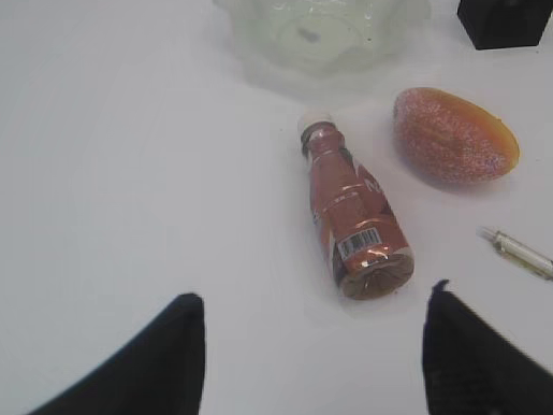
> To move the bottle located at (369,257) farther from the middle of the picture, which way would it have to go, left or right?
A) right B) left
A)
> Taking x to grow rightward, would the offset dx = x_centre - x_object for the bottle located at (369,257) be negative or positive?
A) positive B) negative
B)
